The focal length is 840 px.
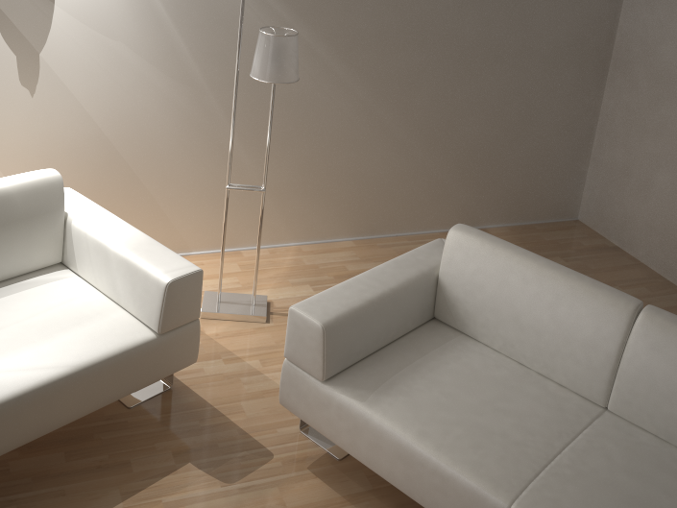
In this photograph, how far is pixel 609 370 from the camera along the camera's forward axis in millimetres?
2860

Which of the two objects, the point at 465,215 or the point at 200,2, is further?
the point at 465,215

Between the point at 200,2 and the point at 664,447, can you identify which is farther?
the point at 200,2

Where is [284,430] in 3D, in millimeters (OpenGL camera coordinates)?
(-198, -628, -3239)

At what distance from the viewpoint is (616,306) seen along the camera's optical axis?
9.34ft

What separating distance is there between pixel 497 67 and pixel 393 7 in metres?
0.77

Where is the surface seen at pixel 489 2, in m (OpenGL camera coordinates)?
(0.81, 1.32, -4.33)

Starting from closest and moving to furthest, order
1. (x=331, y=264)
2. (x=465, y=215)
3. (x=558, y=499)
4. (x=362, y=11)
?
(x=558, y=499), (x=362, y=11), (x=331, y=264), (x=465, y=215)

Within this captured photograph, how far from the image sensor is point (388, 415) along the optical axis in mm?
2758

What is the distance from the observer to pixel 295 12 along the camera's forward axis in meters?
3.92

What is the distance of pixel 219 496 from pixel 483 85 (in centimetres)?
264

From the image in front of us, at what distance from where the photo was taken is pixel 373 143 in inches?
175

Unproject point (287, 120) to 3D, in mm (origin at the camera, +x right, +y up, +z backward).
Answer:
(-255, 664, -4182)

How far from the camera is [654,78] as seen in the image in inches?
179

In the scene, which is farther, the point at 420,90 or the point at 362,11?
the point at 420,90

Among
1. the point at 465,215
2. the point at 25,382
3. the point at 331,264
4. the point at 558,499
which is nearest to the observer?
the point at 558,499

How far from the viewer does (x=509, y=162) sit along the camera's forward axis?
4.88 metres

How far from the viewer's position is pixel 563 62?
471cm

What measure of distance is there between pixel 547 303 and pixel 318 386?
2.71 ft

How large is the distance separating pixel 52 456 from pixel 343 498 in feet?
3.22

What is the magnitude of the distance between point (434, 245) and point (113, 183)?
158 centimetres

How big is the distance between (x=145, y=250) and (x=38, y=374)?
0.58 meters

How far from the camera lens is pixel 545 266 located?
300 cm
